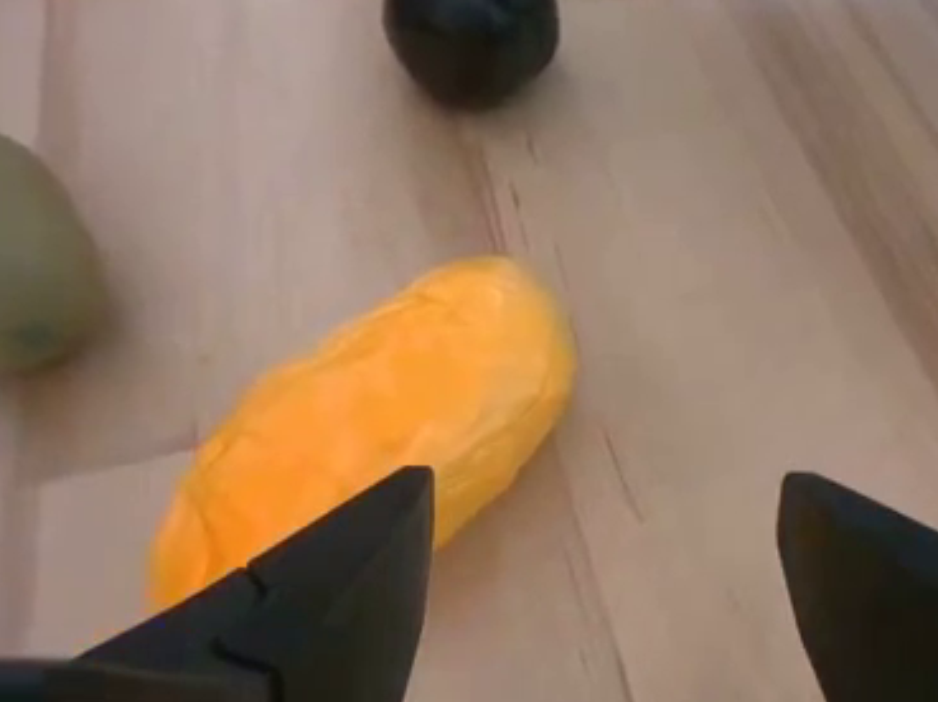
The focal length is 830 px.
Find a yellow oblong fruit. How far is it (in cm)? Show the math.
Location: (435, 382)
Edge pixels: (153, 588), (566, 324)
Size in pixels = sqrt((566 - 153)**2 + (588 - 324)**2) = 490 px
Physical size ~ 10.6 cm
Depth = focal length * physical size / size in pixels = 830 * 10.6 / 490 = 18.0 cm
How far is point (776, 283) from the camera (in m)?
0.25
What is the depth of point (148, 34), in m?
0.30
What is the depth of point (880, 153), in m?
0.28
